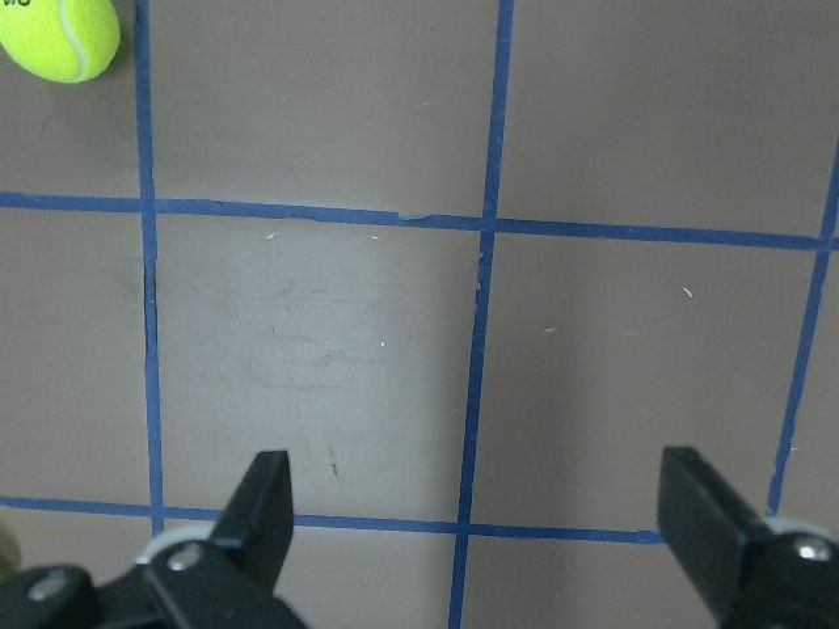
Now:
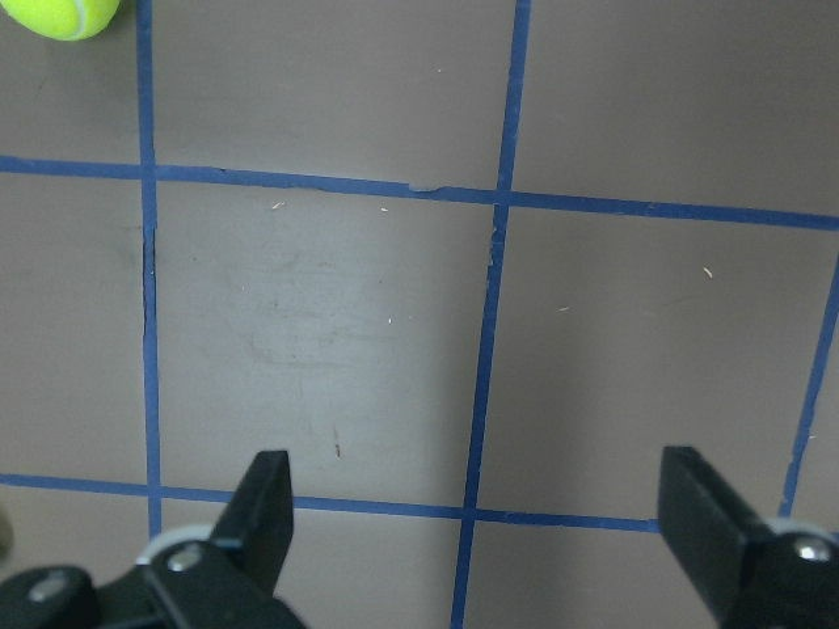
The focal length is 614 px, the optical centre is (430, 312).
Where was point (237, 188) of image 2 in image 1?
[234, 219]
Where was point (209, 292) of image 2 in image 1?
[207, 319]
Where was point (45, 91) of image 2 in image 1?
[48, 130]
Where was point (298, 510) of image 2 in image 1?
[296, 526]
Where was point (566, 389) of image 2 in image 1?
[554, 407]
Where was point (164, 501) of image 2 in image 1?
[167, 521]
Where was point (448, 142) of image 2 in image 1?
[435, 172]
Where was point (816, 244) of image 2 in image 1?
[791, 263]
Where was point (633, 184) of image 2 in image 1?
[614, 209]
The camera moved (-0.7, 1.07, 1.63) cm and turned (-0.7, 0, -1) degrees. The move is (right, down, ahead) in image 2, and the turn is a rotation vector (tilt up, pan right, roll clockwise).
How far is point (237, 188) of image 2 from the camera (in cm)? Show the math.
In image 1: (234, 219)
Lens distortion: small
Corrected for the turn = (234, 219) rotated by (0.7, 0, 1) degrees = (235, 208)
Parallax in y = 208 - 188 = 20 px
Pixels from centre = 208 - 312 = -104 px
Depth = (focal length × move down - pixels from centre × move ahead) / parallax = (614 × 1.07 - (-104) × 1.63) / 20 = (656.98 - (-169.52)) / 20 = 826.5 / 20 = 41.3 cm
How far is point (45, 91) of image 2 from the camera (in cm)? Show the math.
In image 1: (48, 130)
Lens distortion: small
Corrected for the turn = (48, 130) rotated by (0.7, 0, 1) degrees = (50, 115)
Parallax in y = 115 - 91 = 24 px
Pixels from centre = 115 - 312 = -197 px
Depth = (focal length × move down - pixels from centre × move ahead) / parallax = (614 × 1.07 - (-197) × 1.63) / 24 = (656.98 - (-321.11)) / 24 = 978.09 / 24 = 40.8 cm
